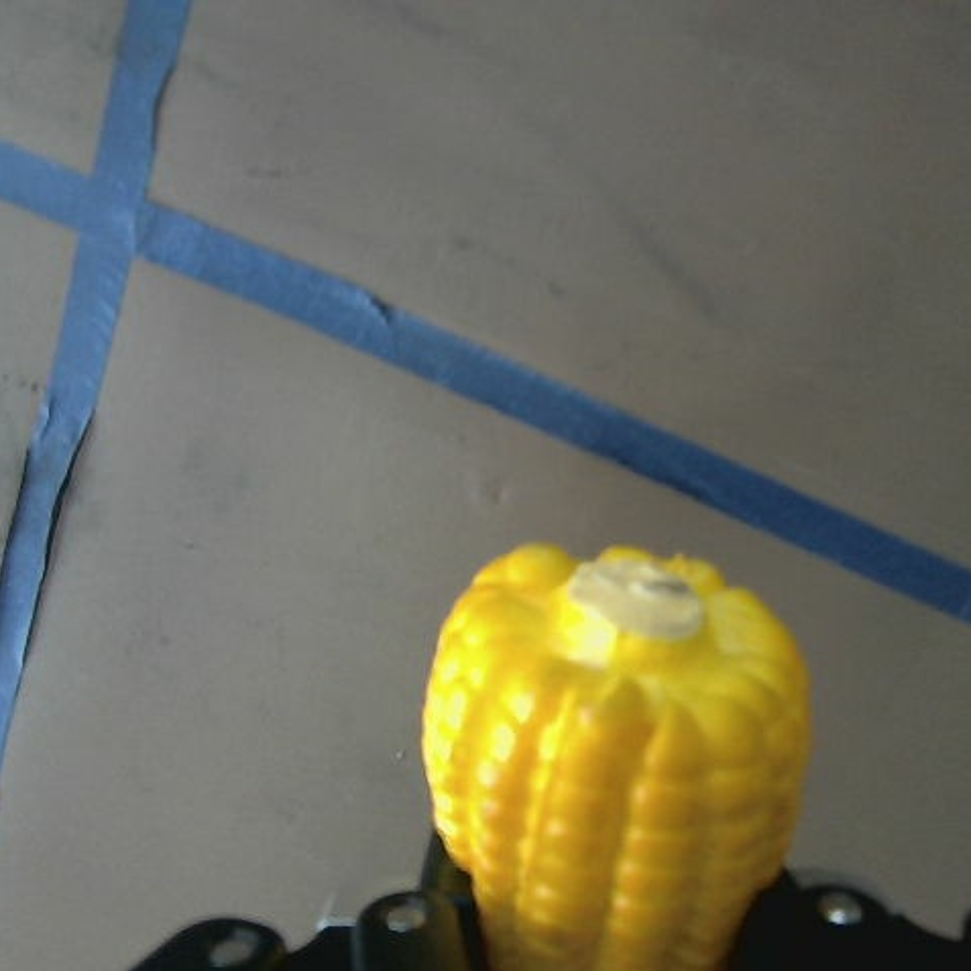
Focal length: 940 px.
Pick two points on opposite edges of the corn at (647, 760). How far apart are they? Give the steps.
Actual size: about 4.5 cm
Edges: (424, 760), (805, 760)
Size in pixels = 805 - 424 = 381 px
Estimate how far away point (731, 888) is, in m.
0.11
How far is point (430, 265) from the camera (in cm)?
16.5
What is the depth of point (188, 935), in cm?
10.9
